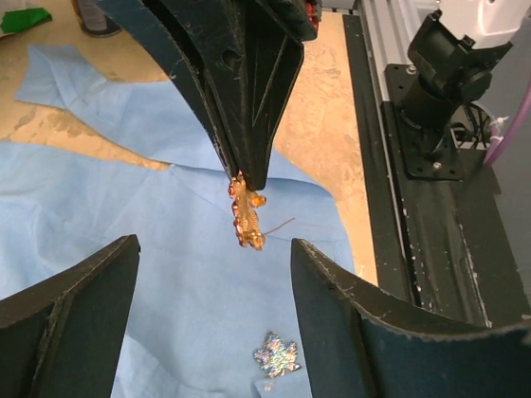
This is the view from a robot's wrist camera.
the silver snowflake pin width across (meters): 0.041
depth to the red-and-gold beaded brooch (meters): 0.183
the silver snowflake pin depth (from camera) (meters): 0.342
